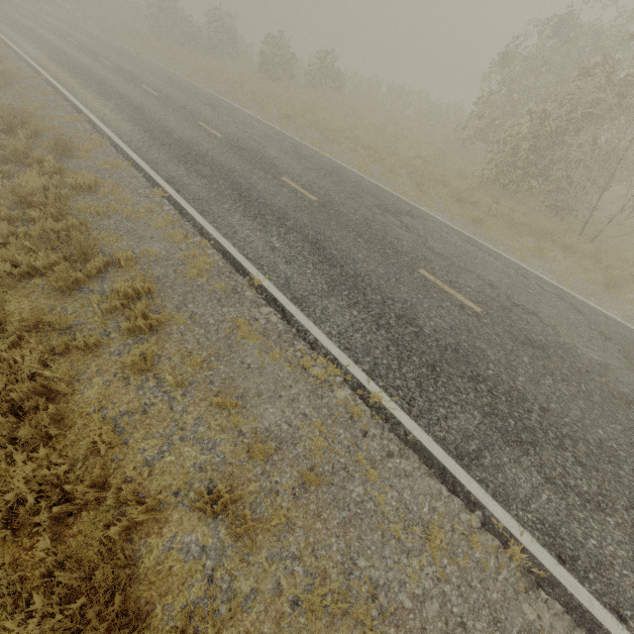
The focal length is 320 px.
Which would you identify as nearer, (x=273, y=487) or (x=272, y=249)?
(x=273, y=487)

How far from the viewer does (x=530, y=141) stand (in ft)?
38.5

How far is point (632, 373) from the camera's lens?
6.66 meters

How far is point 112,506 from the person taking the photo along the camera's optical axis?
382 cm

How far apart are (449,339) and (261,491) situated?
451 centimetres

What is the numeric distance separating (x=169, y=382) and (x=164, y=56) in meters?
29.5

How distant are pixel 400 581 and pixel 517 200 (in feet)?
46.4

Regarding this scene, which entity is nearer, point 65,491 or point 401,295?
point 65,491

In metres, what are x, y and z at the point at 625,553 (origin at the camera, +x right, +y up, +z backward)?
(4.03, -3.09, -4.14)

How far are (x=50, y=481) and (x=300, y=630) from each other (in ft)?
10.8

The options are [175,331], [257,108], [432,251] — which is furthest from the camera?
[257,108]

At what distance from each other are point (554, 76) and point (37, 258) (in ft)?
70.5

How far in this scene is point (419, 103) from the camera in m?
24.3

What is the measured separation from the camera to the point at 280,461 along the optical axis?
14.5ft

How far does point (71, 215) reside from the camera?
762 cm

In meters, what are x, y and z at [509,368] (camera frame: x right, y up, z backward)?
(3.73, -0.99, -6.14)

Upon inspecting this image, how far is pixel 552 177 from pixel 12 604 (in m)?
16.7

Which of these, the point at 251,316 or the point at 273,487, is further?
the point at 251,316

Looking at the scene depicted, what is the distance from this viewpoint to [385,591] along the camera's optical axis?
3607 millimetres

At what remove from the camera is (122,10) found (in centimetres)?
3462

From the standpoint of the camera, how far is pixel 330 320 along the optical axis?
20.8 feet

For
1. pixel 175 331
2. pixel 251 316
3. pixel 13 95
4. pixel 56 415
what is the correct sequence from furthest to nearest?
pixel 13 95
pixel 251 316
pixel 175 331
pixel 56 415

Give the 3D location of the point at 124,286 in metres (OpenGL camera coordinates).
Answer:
(-3.55, 0.56, -5.84)
